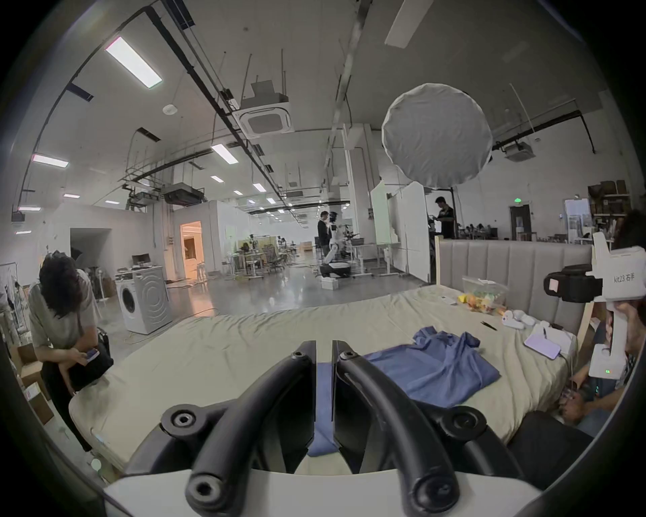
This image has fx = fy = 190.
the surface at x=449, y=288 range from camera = 1.17 m
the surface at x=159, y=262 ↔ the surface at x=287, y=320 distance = 7.47 m
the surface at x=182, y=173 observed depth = 5.75 m
